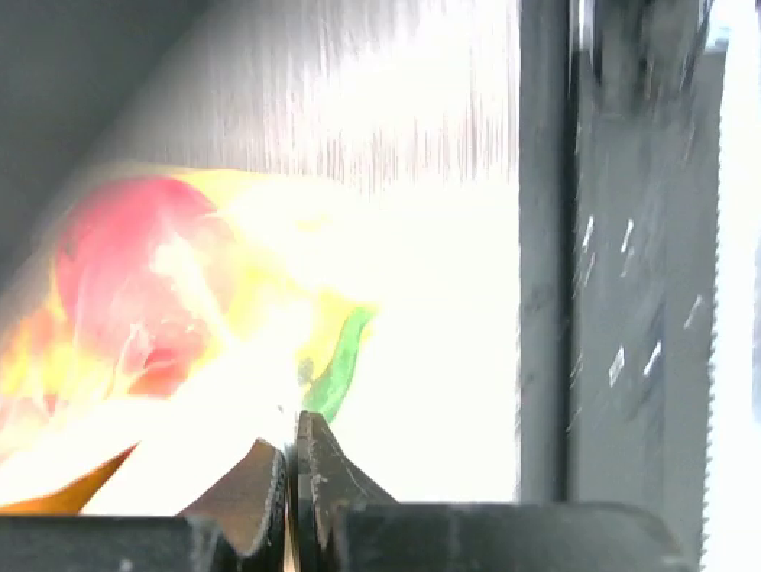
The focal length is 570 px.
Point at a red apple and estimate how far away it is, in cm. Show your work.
Pixel: (146, 246)
Endpoints: (100, 351), (187, 186)
Span in the image = √((187 − 100)² + (351 − 186)²) = 187 px
Real span ≈ 11.5 cm
Distance from the camera = focal length × real span / span in the image = 570 × 11.5 / 187 = 35.1 cm
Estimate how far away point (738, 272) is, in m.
0.391
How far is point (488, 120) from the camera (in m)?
0.373
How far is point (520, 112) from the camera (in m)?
0.380
